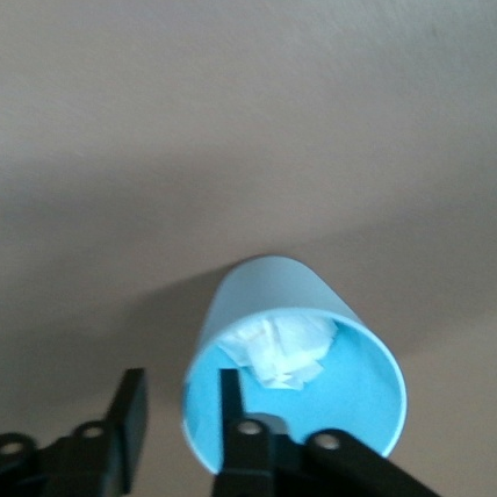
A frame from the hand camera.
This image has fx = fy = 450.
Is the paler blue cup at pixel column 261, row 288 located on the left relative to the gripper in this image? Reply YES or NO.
NO
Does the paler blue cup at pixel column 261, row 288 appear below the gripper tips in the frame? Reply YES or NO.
NO
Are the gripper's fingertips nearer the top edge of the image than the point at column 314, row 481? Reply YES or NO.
YES
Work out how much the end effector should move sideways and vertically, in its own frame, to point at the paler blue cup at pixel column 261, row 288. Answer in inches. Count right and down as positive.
(1.2, -1.3)
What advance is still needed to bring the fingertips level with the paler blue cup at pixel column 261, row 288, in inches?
0.7
